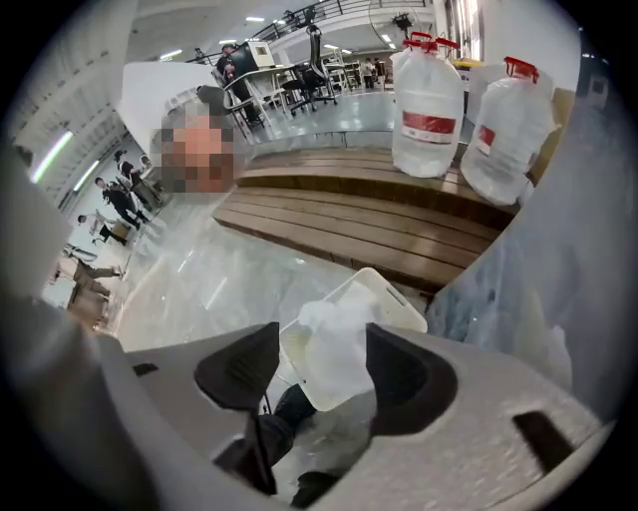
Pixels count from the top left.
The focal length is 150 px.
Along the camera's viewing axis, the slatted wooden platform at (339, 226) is 63.6 centimetres out.
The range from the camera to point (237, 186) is 115.1 centimetres.
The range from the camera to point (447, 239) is 47.2 centimetres.
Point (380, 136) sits 70.0 centimetres from the camera.
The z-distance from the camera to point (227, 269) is 81.5 centimetres.
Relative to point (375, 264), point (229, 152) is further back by 86.5 centimetres.
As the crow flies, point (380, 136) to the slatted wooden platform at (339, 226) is 60.9 centimetres.
